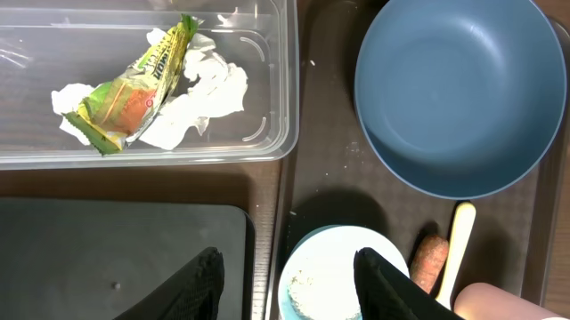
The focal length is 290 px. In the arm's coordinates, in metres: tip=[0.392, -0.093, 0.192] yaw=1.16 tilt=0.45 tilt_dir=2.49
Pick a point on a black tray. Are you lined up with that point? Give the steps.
Black tray: at (341, 189)
Spot straight below the gripper: (263, 189)
Error right in the picture ≈ 0.081 m
Error up in the picture ≈ 0.000 m
Picture right, in the arm's axes = (cos(yaw), sin(yaw)) = (cos(1.16), sin(1.16)) = (0.399, 0.917)
Picture up, in the arm's axes = (-sin(yaw), cos(yaw)) = (-0.917, 0.399)
Move = error right × picture right + error up × picture up = 0.081 × (0.399, 0.917) + 0.000 × (-0.917, 0.399) = (0.032, 0.074) m
Goal = tip + move = (0.392, -0.093) + (0.032, 0.074) = (0.424, -0.019) m
Distance to move = √(0.032² + 0.074²) = 0.081 m
Lined up (within 0.02 m)? 0.081 ≥ 0.02, so no
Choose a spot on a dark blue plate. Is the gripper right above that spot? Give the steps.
Dark blue plate: at (460, 81)
Spot straight below the gripper: (263, 189)
Error right in the picture ≈ 0.208 m
Error up in the picture ≈ 0.117 m
Picture right, in the arm's axes = (cos(yaw), sin(yaw)) = (cos(1.16), sin(1.16)) = (0.399, 0.917)
Picture up, in the arm's axes = (-sin(yaw), cos(yaw)) = (-0.917, 0.399)
Move = error right × picture right + error up × picture up = 0.208 × (0.399, 0.917) + 0.117 × (-0.917, 0.399) = (-0.024, 0.237) m
Goal = tip + move = (0.392, -0.093) + (-0.024, 0.237) = (0.368, 0.144) m
Distance to move = √((-0.024)² + 0.237²) = 0.238 m
Lined up (within 0.02 m)? 0.238 ≥ 0.02, so no
